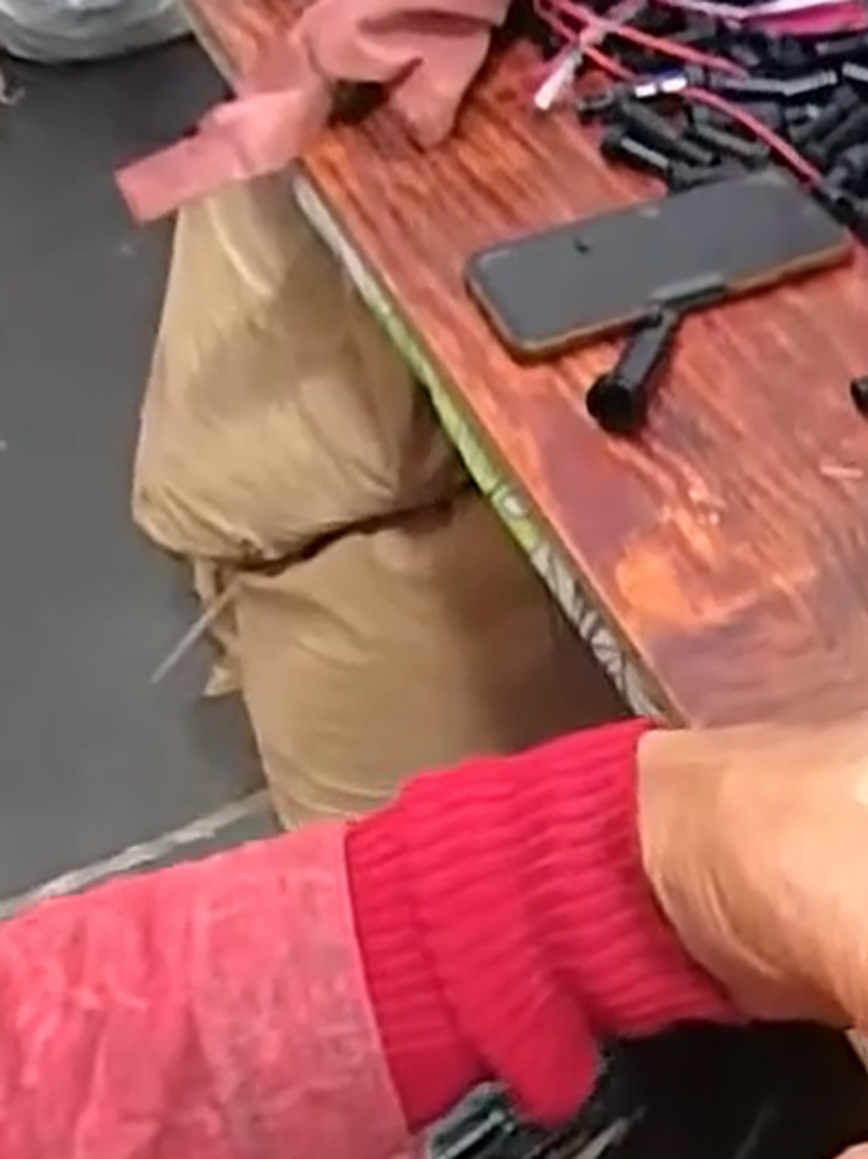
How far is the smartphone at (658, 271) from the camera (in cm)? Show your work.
Edge pixels: (481, 312), (820, 203)
Physical span across the view ≈ 16.2 cm
Span in pixels = √((820 - 481)² + (312 - 203)²) = 356 px
Focal length ≈ 1510 px
Distance from the camera = focal length × physical span / span in pixels = 1510 × 16.2 / 356 = 68.7 cm
